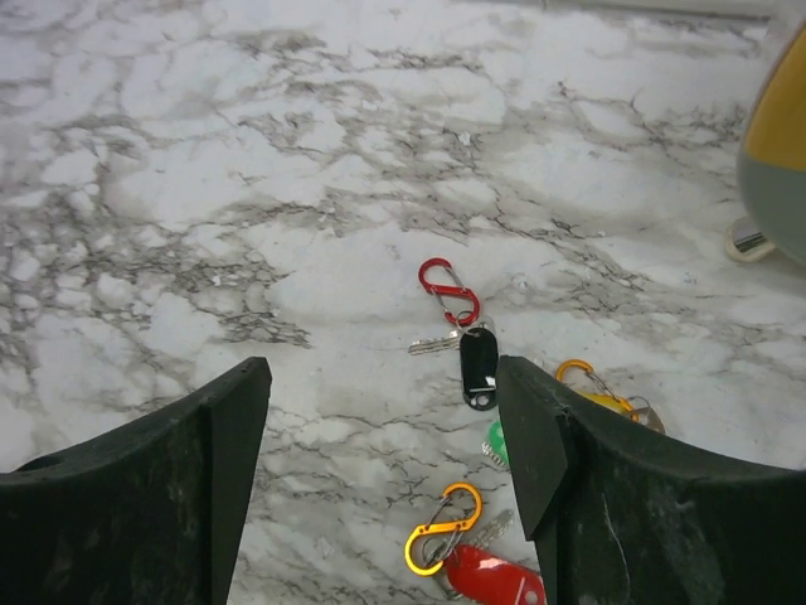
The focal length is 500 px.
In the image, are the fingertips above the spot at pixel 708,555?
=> yes
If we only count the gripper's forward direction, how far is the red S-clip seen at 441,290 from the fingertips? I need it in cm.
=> 12.5 cm
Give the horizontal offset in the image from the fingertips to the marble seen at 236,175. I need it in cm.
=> left 12.2 cm
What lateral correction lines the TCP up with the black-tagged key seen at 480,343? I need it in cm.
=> right 5.3 cm
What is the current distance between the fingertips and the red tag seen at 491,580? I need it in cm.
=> 15.2 cm
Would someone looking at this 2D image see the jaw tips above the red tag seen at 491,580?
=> yes
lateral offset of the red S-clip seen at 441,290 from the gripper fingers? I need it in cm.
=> right 3.1 cm
